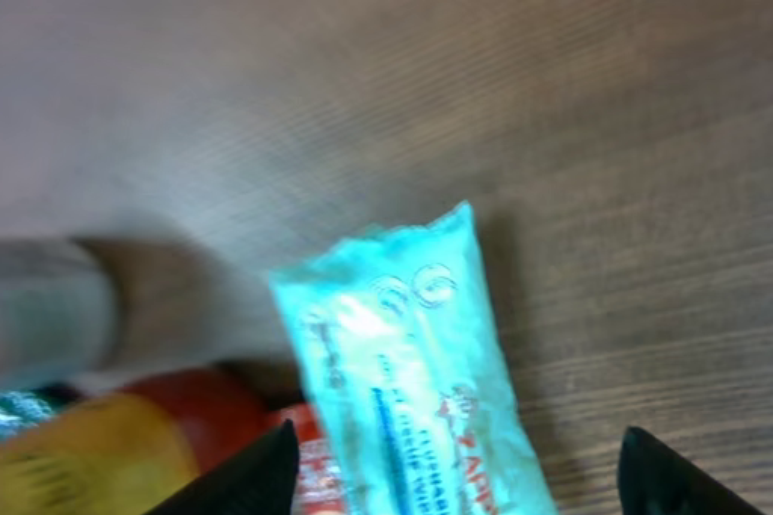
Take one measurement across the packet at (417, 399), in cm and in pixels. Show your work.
Actual span: about 6.5 cm
Edge pixels: (324, 426), (505, 374)
Span in pixels = sqrt((505 - 324)^2 + (426 - 374)^2) = 188 px
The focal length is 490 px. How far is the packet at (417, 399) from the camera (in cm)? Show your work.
Distance = focal length * actual span / span in pixels = 490 * 6.5 / 188 = 16.9 cm
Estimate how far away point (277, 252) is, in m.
0.20
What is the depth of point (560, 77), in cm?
17.1
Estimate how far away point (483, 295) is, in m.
0.16
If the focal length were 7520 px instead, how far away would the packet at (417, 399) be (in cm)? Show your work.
Distance = focal length * actual span / span in pixels = 7520 * 6.5 / 188 = 260.0 cm
